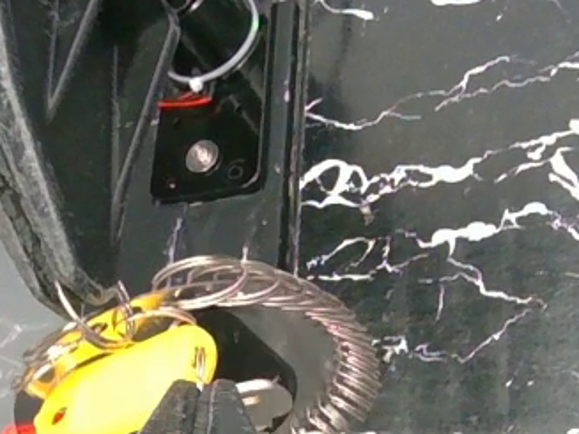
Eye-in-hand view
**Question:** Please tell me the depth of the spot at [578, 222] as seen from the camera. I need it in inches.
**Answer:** 13.6 in

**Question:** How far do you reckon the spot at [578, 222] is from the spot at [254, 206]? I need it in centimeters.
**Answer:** 16.2 cm

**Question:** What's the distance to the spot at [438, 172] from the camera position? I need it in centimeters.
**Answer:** 38.3 cm

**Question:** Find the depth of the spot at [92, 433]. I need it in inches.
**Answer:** 6.1 in

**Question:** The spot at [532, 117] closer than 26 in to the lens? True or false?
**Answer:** True

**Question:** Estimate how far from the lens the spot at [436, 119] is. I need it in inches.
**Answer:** 15.6 in

